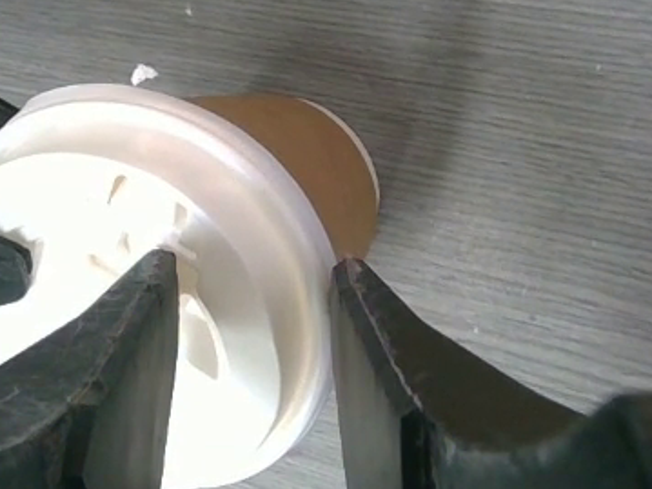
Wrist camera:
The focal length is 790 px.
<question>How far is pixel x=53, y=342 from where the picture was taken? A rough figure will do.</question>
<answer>Around 10 cm.</answer>
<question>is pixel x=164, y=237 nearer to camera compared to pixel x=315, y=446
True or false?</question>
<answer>True</answer>
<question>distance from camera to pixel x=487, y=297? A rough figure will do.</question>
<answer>Its depth is about 24 cm.</answer>
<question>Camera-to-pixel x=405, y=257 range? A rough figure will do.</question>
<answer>Somewhere near 24 cm.</answer>
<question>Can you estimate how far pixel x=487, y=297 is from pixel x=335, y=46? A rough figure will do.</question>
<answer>~9 cm</answer>
